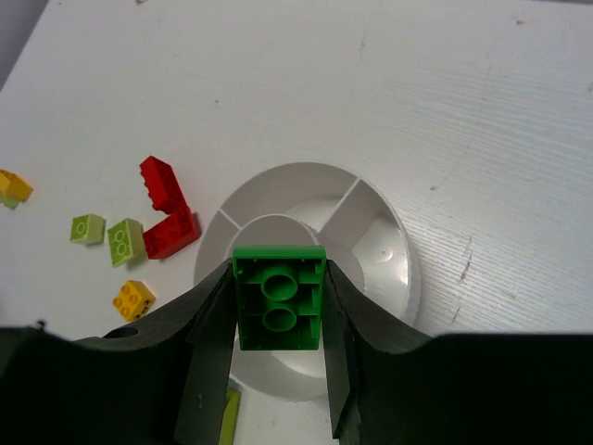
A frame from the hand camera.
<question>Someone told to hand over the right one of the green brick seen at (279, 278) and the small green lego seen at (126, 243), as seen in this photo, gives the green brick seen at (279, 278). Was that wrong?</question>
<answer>No</answer>
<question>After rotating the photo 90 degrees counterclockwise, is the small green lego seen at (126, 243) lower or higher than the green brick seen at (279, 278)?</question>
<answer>Lower</answer>
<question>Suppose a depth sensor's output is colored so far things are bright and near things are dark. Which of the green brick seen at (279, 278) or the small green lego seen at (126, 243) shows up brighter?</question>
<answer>The small green lego</answer>
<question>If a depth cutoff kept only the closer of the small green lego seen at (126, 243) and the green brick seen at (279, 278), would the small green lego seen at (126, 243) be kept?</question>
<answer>No</answer>
